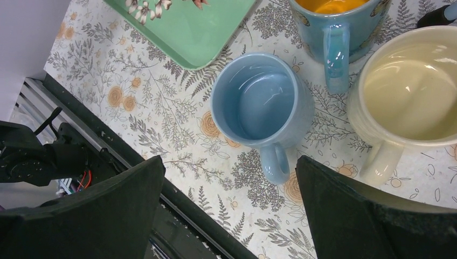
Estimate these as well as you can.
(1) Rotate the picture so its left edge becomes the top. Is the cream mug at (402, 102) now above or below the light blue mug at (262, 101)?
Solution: below
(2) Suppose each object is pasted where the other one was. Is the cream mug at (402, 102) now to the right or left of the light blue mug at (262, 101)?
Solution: left
